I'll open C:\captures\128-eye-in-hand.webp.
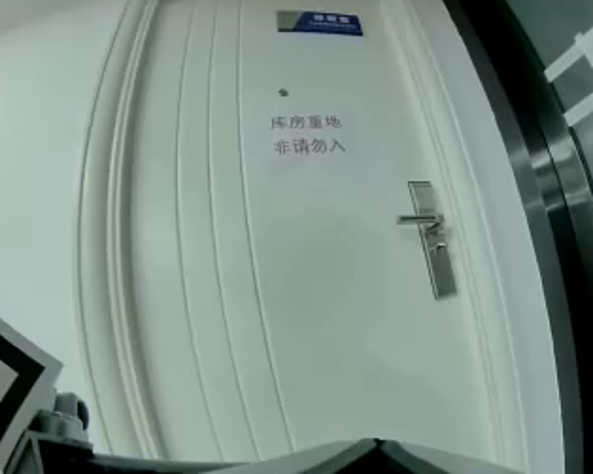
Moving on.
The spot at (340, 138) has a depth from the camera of 80.0cm.
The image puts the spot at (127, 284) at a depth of 65.0cm.
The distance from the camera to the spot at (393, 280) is 68.1cm.
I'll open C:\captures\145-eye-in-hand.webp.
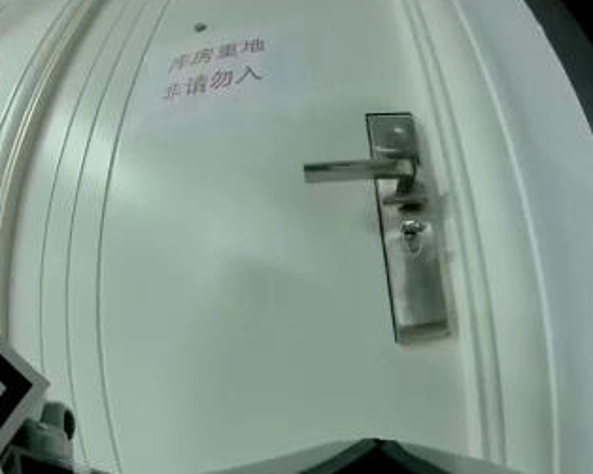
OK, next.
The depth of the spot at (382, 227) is 37.5cm.
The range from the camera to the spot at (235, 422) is 32.7cm.
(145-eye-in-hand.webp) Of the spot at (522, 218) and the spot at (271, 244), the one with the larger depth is the spot at (271, 244).
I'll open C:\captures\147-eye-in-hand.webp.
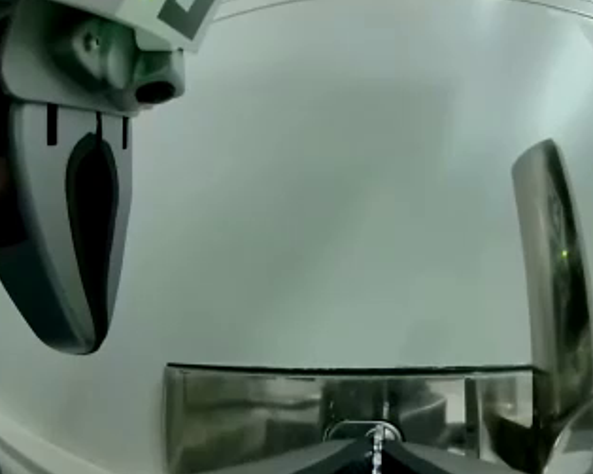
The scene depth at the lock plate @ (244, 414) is 14.1cm.
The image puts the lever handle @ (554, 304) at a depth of 6.7cm.
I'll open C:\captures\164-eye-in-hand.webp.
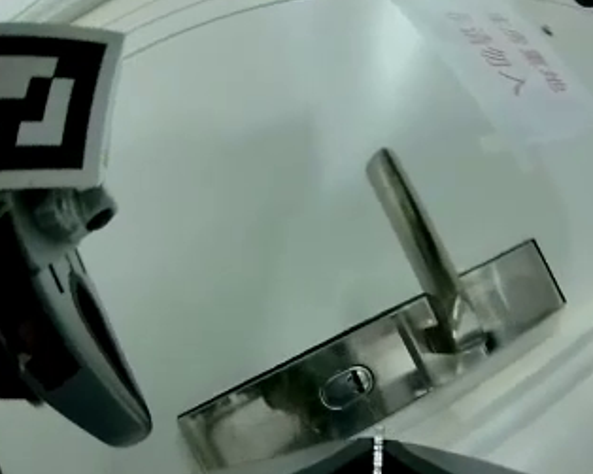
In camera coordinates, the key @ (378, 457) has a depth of 7.9cm.
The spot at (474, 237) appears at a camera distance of 21.3cm.
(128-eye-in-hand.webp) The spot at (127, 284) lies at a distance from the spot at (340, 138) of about 64.0cm.
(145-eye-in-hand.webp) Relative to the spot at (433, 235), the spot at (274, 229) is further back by 6.0cm.
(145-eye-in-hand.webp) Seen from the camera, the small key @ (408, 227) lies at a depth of 35.2cm.
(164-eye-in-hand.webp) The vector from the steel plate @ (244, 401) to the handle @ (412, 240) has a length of 15.8cm.
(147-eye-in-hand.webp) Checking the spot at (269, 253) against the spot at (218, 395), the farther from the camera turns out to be the spot at (269, 253).
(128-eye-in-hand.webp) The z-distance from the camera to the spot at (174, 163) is 75.4cm.
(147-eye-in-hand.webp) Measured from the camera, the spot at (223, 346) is 17.4cm away.
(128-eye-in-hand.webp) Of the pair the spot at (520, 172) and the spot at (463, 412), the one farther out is the spot at (520, 172).
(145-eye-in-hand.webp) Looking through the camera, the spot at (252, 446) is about 31.2cm away.
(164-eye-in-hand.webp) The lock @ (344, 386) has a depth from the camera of 17.8cm.
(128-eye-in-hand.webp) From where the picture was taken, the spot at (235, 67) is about 86.1cm away.
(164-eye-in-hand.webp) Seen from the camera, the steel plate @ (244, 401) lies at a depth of 18.6cm.
